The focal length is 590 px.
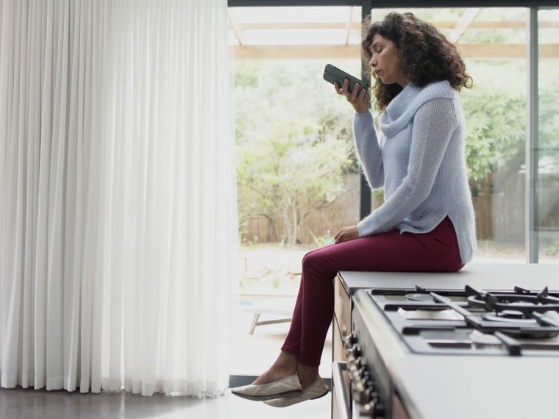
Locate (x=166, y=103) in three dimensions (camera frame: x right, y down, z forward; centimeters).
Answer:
(-58, -55, 304)

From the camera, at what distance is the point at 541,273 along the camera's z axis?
67.1 inches

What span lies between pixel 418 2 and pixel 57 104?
1949 mm

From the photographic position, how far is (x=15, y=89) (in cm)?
304

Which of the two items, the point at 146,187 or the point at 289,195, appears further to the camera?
the point at 289,195

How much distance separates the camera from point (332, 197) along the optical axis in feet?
20.8

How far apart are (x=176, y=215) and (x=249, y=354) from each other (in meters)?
1.39

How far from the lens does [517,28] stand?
3.26 meters

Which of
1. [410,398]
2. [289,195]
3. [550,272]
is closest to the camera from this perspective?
[410,398]

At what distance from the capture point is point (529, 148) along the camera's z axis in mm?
3157

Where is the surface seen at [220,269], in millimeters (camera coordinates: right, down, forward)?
(-303, 306, 3016)

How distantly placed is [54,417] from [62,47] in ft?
6.00

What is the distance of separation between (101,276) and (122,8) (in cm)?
140

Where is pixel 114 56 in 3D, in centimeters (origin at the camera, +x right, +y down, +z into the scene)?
(-86, -80, 305)

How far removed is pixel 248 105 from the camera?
671 cm

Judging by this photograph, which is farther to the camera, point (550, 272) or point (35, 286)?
point (35, 286)

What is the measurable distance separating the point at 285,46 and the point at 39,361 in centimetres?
334

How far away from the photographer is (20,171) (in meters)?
3.04

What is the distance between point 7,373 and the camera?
3.04 m

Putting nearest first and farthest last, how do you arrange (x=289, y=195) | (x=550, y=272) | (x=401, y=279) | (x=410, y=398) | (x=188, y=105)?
(x=410, y=398) < (x=401, y=279) < (x=550, y=272) < (x=188, y=105) < (x=289, y=195)

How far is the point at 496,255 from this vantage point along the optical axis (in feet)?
10.7

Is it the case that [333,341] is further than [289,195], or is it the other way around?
[289,195]

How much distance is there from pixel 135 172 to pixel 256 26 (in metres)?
2.45
